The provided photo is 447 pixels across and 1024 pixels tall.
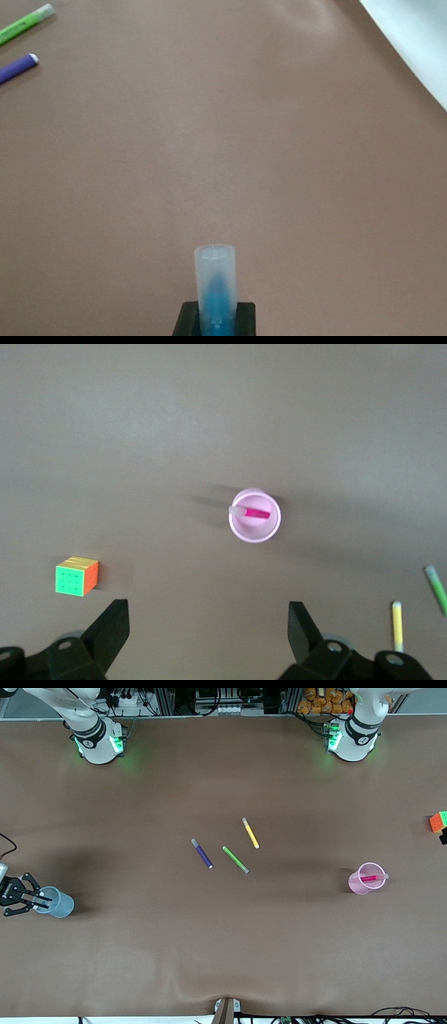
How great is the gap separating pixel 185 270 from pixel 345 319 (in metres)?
0.143

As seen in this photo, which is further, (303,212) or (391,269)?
(303,212)

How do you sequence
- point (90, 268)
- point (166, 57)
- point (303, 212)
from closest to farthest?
point (90, 268)
point (303, 212)
point (166, 57)

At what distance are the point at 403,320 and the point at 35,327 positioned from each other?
304 mm

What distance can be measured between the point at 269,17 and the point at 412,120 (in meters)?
0.276

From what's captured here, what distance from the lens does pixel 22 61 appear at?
53.6 cm

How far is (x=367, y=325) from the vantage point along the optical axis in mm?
297

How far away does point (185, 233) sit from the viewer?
1.192 ft

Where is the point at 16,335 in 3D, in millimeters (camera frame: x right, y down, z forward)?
(-170, 138, 314)

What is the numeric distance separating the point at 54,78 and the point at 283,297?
41.6 cm

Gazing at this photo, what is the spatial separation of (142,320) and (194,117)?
0.240 meters

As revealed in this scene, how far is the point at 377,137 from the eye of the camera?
1.388 feet

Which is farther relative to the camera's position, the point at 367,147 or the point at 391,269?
the point at 367,147

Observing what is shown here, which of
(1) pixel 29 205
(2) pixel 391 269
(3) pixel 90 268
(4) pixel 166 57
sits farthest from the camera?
(4) pixel 166 57

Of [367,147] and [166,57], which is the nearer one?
[367,147]

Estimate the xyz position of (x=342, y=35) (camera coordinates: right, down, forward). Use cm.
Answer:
(17.1, -19.1, 54.7)

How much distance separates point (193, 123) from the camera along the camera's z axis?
1.496 feet

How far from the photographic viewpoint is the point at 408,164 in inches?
15.60

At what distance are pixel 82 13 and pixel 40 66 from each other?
137mm

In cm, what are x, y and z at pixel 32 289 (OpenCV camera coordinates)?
(-16.9, 10.7, 33.9)

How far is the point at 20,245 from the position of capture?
368 millimetres

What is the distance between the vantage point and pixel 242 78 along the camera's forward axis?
1.650ft

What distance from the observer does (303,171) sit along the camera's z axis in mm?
401
